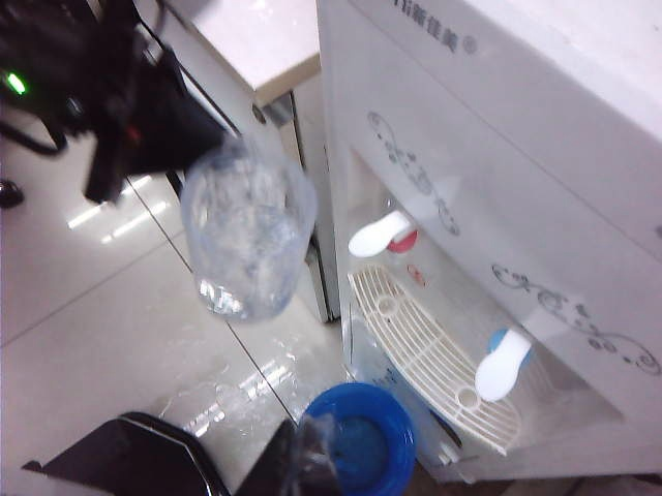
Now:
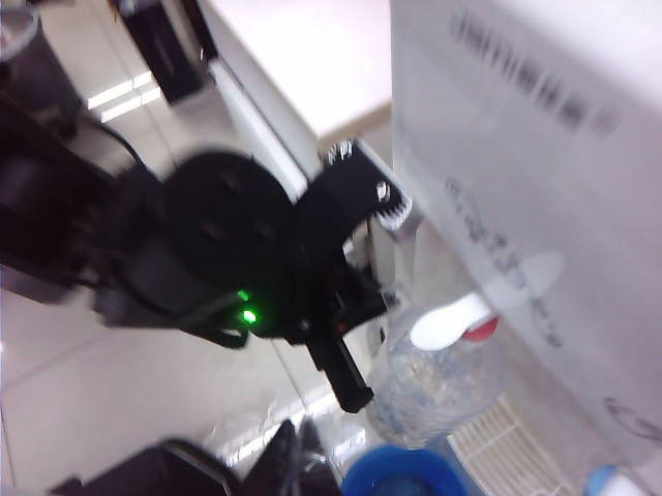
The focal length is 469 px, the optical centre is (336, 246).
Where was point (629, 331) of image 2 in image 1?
[499, 204]
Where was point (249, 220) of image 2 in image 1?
moved
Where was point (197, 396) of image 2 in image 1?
[147, 370]
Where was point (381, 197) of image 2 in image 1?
moved
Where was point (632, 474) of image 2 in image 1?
[518, 328]
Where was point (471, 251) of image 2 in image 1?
[390, 171]
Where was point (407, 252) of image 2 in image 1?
[342, 187]
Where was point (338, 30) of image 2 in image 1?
out of view
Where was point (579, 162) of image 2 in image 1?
[456, 80]
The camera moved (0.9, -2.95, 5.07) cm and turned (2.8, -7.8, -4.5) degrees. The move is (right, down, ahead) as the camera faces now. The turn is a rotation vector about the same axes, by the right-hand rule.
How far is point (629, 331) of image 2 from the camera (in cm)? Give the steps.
Same point in image 1: (499, 204)
Lens distortion: small
With the camera's turn undone = (499, 204) rotated by (-2.8, 7.8, 4.5) degrees = (576, 241)
Parallax in y = 241 − 331 = -90 px
Pixels from centre = 241 − 246 = -5 px
Depth = (focal length × move down − pixels from centre × move ahead) / parallax = (469 × (-2.95) − (-5) × 5.07) / (-90) = (-1383.55 − (-25.35)) / (-90) = -1358.2 / (-90) = 15.1 cm
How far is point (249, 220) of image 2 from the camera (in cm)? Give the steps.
Same point in image 1: it moved, so can't triangulate
Estimated depth ≈ 18.3 cm
